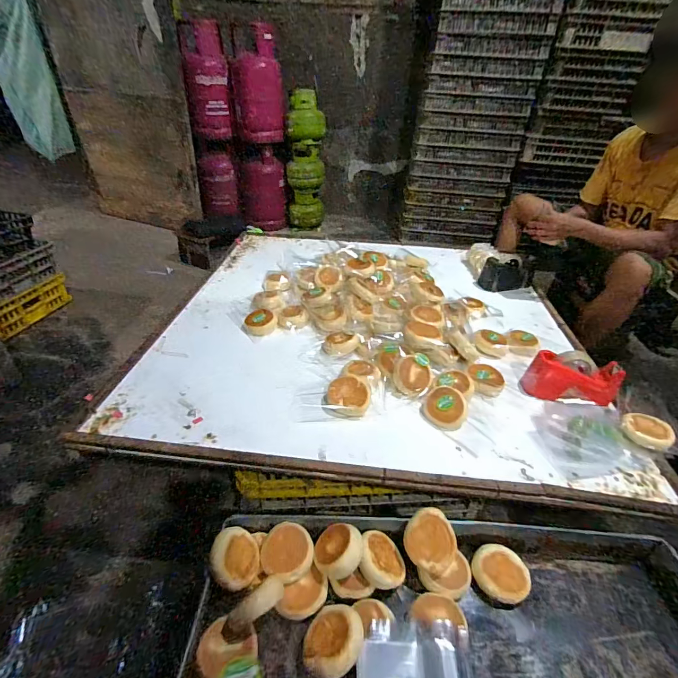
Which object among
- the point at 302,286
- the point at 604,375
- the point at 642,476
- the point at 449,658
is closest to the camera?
the point at 449,658

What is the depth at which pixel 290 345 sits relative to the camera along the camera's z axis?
3.394ft

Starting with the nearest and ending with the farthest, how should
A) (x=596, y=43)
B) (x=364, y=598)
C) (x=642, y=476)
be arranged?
(x=364, y=598) → (x=642, y=476) → (x=596, y=43)

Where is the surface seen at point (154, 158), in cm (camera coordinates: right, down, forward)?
(-117.9, -115.1, 239.9)

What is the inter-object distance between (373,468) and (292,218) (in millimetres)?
2285

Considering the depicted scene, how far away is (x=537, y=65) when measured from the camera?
6.794ft

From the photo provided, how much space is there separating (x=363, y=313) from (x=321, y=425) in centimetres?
40.3

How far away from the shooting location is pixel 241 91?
2290 mm

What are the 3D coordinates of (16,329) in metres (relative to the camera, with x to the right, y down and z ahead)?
(-1.298, -0.037, 1.508)

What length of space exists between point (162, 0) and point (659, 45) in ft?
8.187

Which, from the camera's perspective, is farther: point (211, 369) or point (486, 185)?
point (486, 185)

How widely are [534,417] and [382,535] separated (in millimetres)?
453

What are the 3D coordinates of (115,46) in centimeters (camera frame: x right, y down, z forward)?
(-127.3, -166.6, 213.6)

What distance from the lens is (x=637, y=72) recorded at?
1.946m

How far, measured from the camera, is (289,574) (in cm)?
64.0

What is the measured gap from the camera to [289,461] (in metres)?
0.689

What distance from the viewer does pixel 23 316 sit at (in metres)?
1.532

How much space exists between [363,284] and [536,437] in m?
0.625

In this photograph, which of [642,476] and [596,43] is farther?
[596,43]

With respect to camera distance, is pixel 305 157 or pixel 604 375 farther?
pixel 305 157

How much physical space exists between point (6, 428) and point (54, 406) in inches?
7.52

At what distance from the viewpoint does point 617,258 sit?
1238 mm

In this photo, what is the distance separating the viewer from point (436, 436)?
79.5cm
